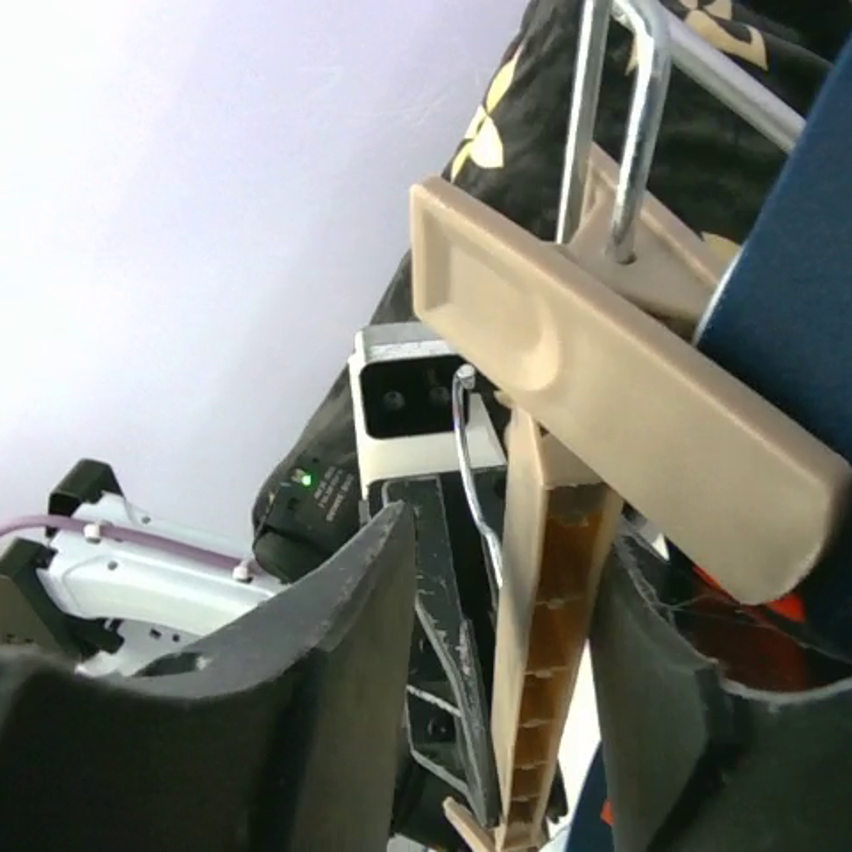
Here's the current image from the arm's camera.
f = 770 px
Q1. How far left or right of the fingertips is the clip at <625, 382>?
A1. right by 0.018 metres

